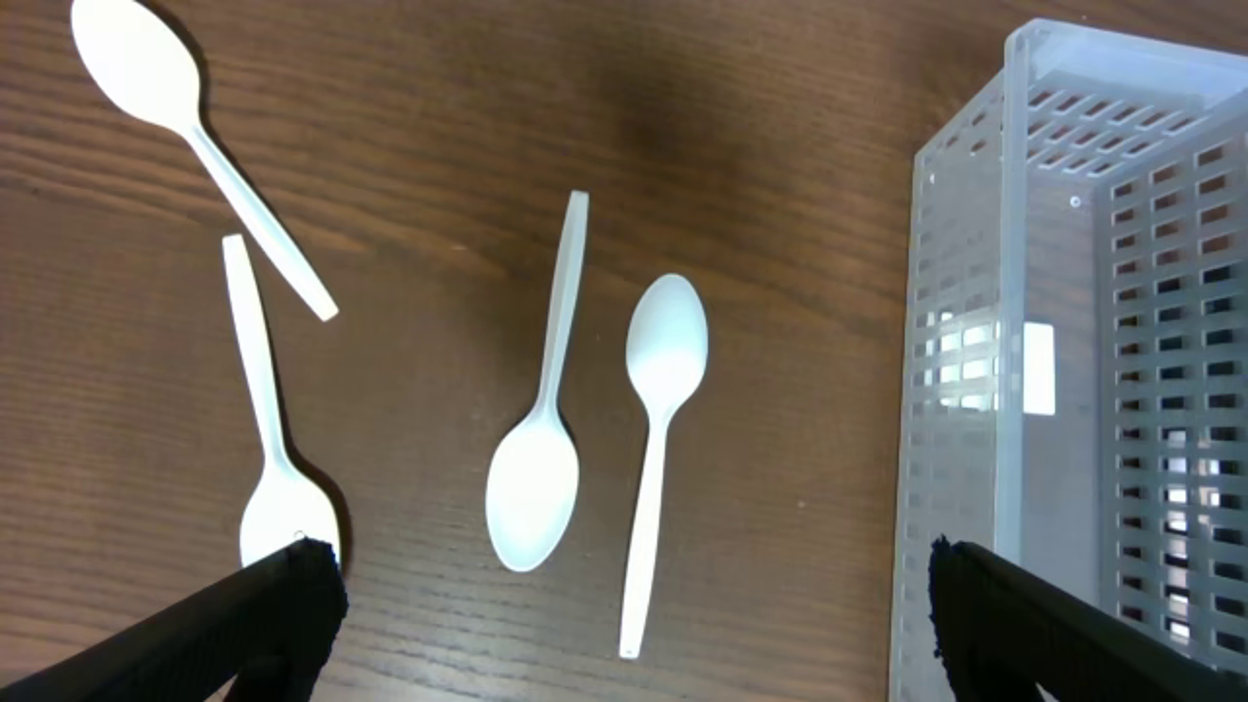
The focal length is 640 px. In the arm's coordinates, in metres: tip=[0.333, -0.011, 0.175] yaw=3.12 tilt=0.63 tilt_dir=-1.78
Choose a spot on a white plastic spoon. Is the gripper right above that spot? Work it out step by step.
White plastic spoon: at (137, 57)
Going straight down, the gripper lands at: (567, 497)
Gap right in the image ≈ -0.193 m
Gap up in the image ≈ 0.188 m
Image right, in the arm's axes = (cos(yaw), sin(yaw)) = (cos(3.12), sin(3.12)) = (-1.000, 0.022)
Image up, in the arm's axes = (-sin(yaw), cos(yaw)) = (-0.022, -1.000)
Move = gap right × image right + gap up × image up = -0.193 × (-1.000, 0.022) + 0.188 × (-0.022, -1.000) = (0.189, -0.192) m
New position = tip + move = (0.333, -0.011) + (0.189, -0.192) = (0.522, -0.203) m
Distance to move = √(0.189² + (-0.192)²) = 0.269 m
Lined up (within 0.02 m)? 0.269 ≥ 0.02, so no
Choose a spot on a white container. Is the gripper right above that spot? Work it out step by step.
White container: at (1073, 467)
Going straight down, the gripper lands at: (567, 497)
Gap right in the image ≈ 0.247 m
Gap up in the image ≈ 0.014 m
Image right, in the arm's axes = (cos(yaw), sin(yaw)) = (cos(3.12), sin(3.12)) = (-1.000, 0.022)
Image up, in the arm's axes = (-sin(yaw), cos(yaw)) = (-0.022, -1.000)
Move = gap right × image right + gap up × image up = 0.247 × (-1.000, 0.022) + 0.014 × (-0.022, -1.000) = (-0.247, -0.009) m
New position = tip + move = (0.333, -0.011) + (-0.247, -0.009) = (0.086, -0.020) m
Distance to move = √((-0.247)² + (-0.009)²) = 0.247 m
Lined up (within 0.02 m)? 0.247 ≥ 0.02, so no
